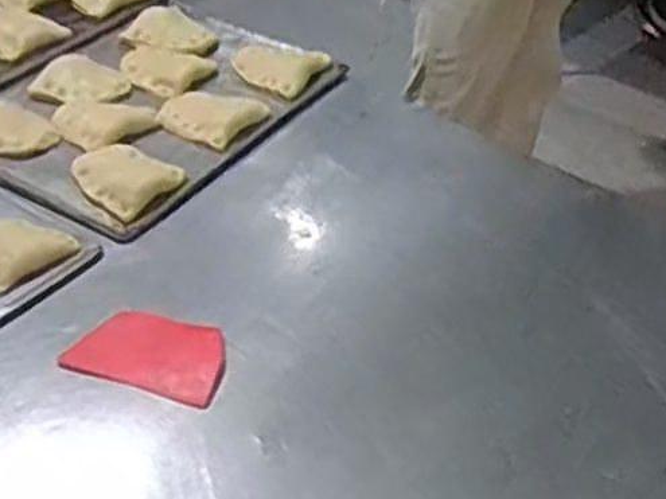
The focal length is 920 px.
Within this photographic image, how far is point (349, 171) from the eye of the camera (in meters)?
1.097

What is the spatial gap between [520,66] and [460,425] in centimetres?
101.7

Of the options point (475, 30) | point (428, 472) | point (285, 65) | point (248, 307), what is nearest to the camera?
point (428, 472)

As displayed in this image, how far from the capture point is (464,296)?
92.8 centimetres

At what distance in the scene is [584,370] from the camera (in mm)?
870

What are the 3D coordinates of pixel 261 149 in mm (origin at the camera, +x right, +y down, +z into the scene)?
(-88, -120, 1132)

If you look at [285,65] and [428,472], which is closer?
[428,472]

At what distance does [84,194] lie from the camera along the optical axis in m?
1.057

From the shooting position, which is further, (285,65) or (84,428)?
(285,65)

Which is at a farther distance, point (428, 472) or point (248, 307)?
point (248, 307)

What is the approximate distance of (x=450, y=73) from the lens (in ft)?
5.384

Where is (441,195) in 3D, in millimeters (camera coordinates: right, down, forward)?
(128, -62, 1091)

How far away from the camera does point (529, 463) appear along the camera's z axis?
774 mm

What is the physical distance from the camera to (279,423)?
79.0 centimetres

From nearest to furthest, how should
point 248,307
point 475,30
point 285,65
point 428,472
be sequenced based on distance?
point 428,472, point 248,307, point 285,65, point 475,30

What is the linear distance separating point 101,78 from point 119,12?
190mm

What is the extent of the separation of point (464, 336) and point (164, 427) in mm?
293

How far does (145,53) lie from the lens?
1.308 meters

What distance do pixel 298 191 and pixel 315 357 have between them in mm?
285

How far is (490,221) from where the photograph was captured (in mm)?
1065

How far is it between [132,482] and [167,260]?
0.302 meters

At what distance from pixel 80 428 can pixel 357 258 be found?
33.4 cm

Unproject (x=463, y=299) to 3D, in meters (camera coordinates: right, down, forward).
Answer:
(0.131, 0.051, 0.924)
